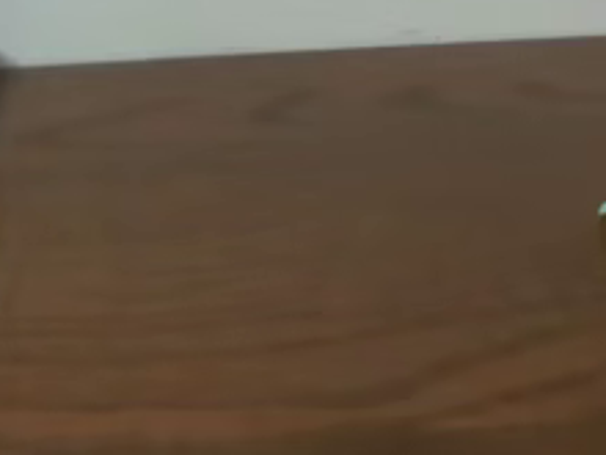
Depth ordering question: the spot at pixel [381, 277] in front of the spot at pixel [342, 122] relative to the camera? Reply YES or NO.
YES

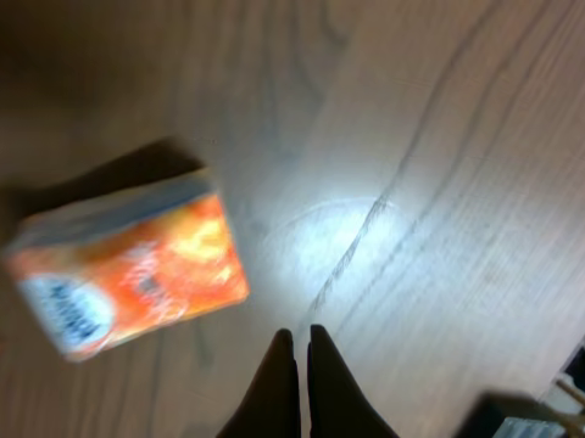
Depth ordering question: the spot at pixel [492, 117] in front of the spot at pixel [51, 18] relative to the camera? Reply YES or NO.
NO

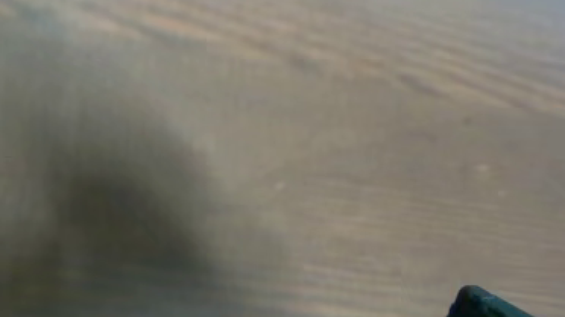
Depth ordering question: the spot at pixel [492, 88] in front of the spot at pixel [277, 208] relative to the camera? Reply YES or NO.
NO

